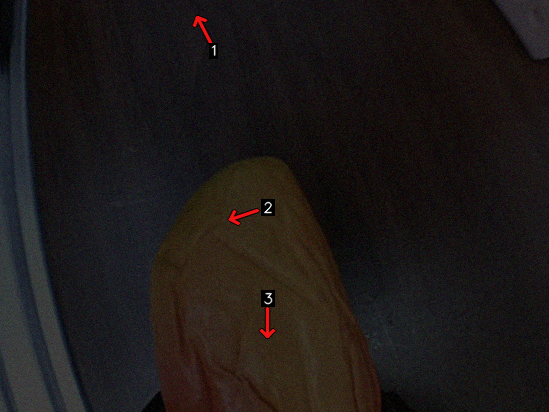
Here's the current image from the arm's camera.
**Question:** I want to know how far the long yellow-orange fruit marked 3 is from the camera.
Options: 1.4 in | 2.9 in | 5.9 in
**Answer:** 2.9 in

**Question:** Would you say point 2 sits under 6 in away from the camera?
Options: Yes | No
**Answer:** Yes

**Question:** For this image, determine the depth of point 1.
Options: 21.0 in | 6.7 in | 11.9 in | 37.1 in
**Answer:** 6.7 in

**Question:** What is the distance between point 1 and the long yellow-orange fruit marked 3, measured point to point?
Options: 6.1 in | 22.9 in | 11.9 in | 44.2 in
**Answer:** 6.1 in

